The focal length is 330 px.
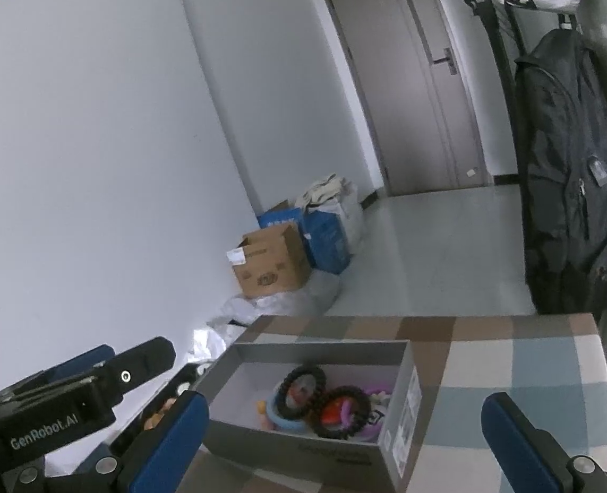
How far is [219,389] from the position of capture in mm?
288

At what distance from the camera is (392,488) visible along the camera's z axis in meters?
0.16

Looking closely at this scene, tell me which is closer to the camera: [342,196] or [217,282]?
[217,282]

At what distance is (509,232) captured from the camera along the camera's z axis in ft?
4.53

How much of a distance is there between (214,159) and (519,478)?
1.44m

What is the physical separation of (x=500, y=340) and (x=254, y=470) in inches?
10.15

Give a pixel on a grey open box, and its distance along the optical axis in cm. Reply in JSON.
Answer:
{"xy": [306, 452], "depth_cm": 17.9}

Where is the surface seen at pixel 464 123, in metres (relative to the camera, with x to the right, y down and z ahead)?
(1.126, -0.944, 2.069)

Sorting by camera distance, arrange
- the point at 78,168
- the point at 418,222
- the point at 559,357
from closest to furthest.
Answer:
the point at 559,357
the point at 78,168
the point at 418,222

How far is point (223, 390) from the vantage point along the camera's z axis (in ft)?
0.96

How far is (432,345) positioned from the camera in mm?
302

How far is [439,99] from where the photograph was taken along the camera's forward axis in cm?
209.5

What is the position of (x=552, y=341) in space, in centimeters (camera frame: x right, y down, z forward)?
(22.9, 8.1, 23.0)

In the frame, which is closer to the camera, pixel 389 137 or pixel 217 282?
pixel 217 282

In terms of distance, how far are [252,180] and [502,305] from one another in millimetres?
1217

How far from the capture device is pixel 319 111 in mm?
2079

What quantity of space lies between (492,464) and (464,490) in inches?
1.07

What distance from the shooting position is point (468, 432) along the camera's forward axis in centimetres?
19.0
